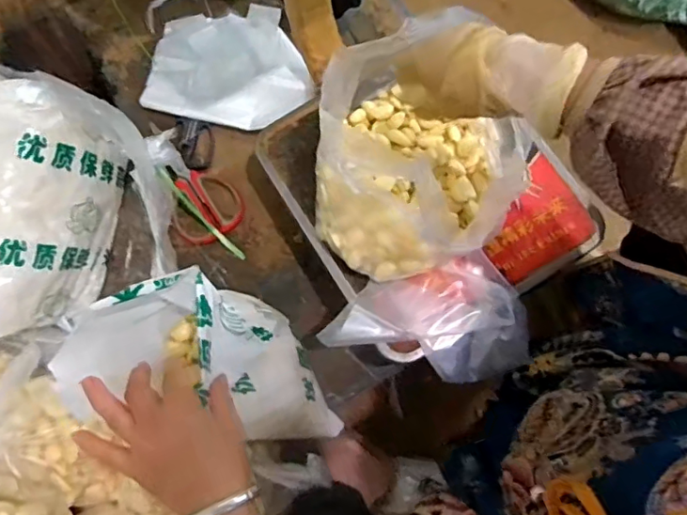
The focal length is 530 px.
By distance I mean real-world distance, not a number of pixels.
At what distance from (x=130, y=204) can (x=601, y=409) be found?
63.3 centimetres

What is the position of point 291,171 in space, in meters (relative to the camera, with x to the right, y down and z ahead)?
(-0.064, -0.105, 0.644)

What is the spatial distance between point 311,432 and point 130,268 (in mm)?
324

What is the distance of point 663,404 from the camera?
0.44 meters

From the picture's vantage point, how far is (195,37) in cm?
76.8

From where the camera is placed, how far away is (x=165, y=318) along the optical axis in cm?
58.0

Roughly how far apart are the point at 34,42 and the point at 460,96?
0.74 m

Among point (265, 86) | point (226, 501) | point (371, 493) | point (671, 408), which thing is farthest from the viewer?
point (265, 86)

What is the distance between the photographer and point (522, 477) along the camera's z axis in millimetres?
497

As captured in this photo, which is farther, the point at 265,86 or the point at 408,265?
the point at 265,86

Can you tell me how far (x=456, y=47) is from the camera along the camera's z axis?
1.301 feet

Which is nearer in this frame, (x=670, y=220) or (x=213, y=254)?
(x=670, y=220)

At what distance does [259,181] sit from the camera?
28.89 inches

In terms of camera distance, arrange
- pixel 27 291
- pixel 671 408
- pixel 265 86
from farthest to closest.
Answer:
pixel 265 86, pixel 27 291, pixel 671 408

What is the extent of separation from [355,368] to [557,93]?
1.413 feet

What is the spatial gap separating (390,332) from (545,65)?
1.021 feet

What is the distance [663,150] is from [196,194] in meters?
0.55

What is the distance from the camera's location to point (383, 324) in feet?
1.87

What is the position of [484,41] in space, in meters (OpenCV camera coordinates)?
(0.102, -0.156, 0.385)

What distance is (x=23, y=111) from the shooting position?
1.767ft

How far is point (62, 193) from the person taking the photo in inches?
23.09

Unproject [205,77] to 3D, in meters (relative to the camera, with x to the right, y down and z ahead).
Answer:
(-0.197, -0.256, 0.745)
